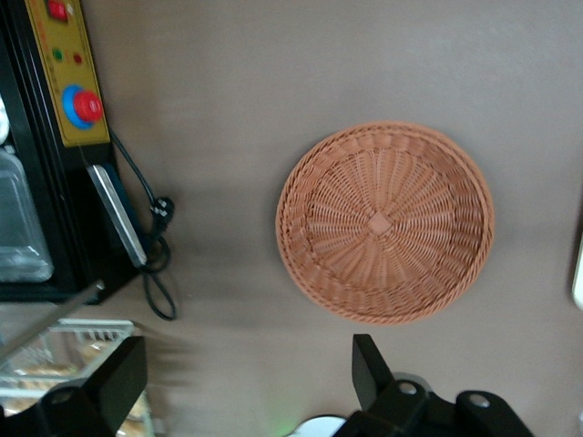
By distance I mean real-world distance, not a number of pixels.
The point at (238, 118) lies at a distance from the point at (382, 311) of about 362 millimeters.
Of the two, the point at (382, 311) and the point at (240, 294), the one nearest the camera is the point at (382, 311).
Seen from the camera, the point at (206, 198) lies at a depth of 572 millimeters.
